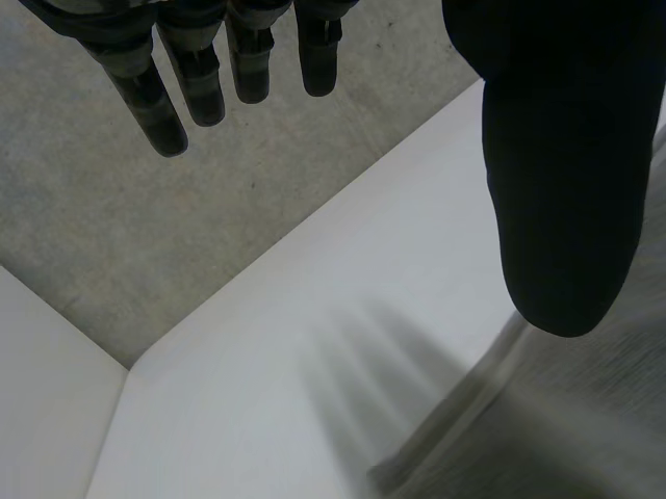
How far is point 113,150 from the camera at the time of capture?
59.8 cm

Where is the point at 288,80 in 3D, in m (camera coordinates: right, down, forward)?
(-0.072, -0.274, 0.645)

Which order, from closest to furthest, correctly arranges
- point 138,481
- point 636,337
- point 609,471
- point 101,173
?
point 609,471
point 636,337
point 138,481
point 101,173

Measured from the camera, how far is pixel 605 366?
0.20 m

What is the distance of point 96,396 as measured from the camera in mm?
550

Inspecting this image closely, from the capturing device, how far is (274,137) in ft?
2.17

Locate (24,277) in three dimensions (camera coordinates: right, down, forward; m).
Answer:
(-0.464, 0.036, 0.607)

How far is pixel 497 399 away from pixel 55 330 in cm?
61.4

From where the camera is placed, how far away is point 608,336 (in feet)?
0.67

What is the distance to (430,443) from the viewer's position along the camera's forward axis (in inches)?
8.62

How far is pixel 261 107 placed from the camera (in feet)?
2.11

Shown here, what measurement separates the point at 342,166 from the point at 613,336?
550 mm

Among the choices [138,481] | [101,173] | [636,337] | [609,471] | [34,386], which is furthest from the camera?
[101,173]

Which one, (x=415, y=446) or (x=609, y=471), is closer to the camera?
(x=609, y=471)

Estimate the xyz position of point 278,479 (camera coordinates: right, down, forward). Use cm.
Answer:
(-3.6, 14.9, 26.5)

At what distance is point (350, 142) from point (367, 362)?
47.8 cm

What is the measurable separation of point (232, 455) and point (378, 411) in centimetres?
13.3

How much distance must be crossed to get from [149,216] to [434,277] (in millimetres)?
481

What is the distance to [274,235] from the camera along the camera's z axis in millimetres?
698

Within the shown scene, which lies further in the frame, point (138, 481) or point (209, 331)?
point (209, 331)

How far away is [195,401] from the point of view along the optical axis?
42.8 centimetres

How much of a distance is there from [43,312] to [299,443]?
1.663ft

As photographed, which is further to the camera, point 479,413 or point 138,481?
point 138,481
